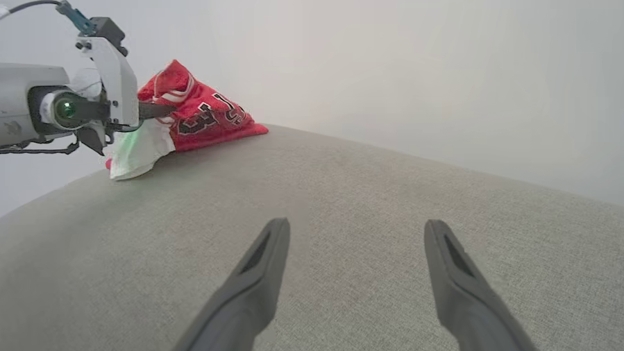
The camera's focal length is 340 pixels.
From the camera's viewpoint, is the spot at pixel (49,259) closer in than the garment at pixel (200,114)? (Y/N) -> Y
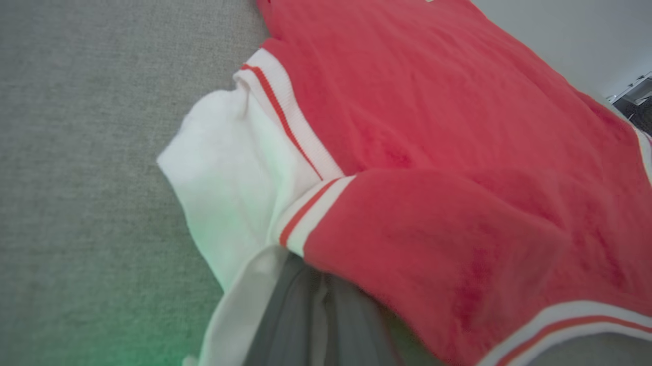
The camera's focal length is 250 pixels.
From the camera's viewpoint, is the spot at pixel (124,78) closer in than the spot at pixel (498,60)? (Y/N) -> Y
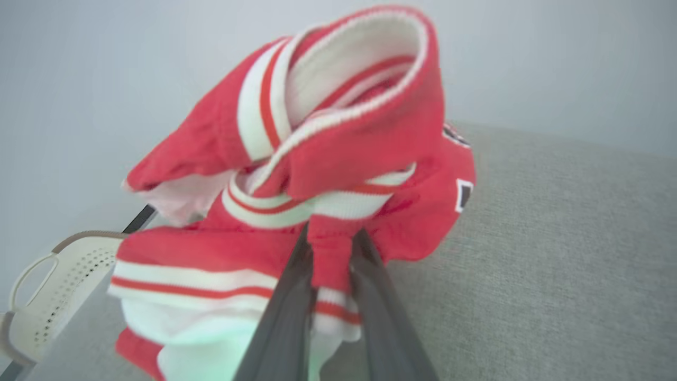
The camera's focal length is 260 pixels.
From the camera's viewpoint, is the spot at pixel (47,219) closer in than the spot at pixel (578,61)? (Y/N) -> N
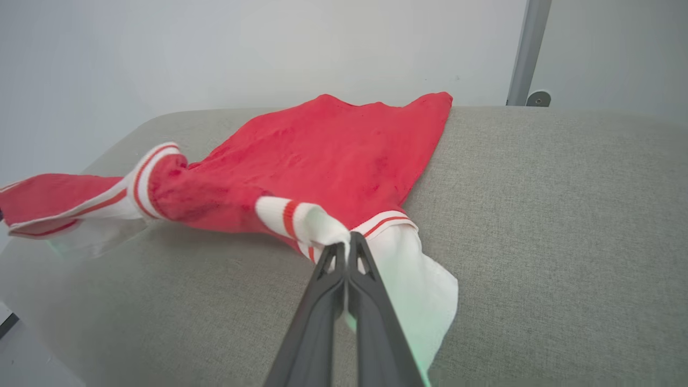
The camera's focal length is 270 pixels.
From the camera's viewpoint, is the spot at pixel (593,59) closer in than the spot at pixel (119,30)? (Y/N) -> Y
